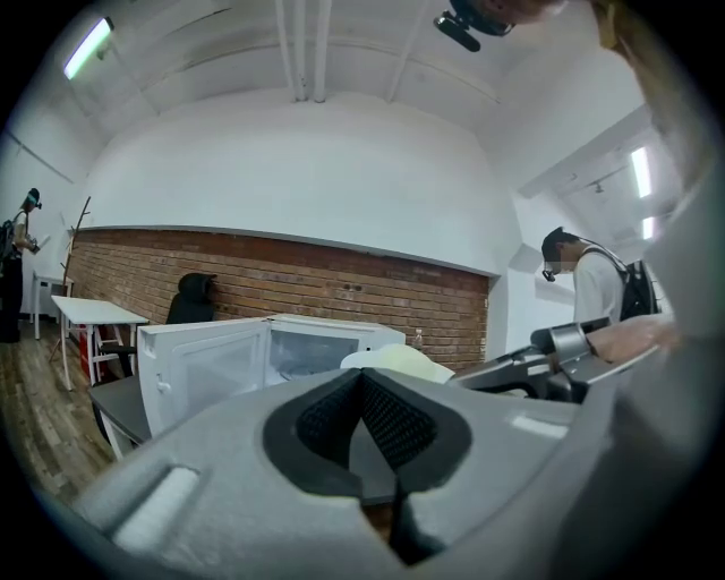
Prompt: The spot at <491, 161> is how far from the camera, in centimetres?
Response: About 125.7 centimetres.

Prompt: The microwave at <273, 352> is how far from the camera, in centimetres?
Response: About 53.5 centimetres.

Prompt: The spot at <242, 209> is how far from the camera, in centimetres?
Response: About 84.4 centimetres.

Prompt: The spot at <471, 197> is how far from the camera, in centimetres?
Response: About 116.2 centimetres.

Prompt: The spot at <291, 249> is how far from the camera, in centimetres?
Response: About 100.4 centimetres.

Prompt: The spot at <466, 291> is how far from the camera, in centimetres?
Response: About 119.0 centimetres.

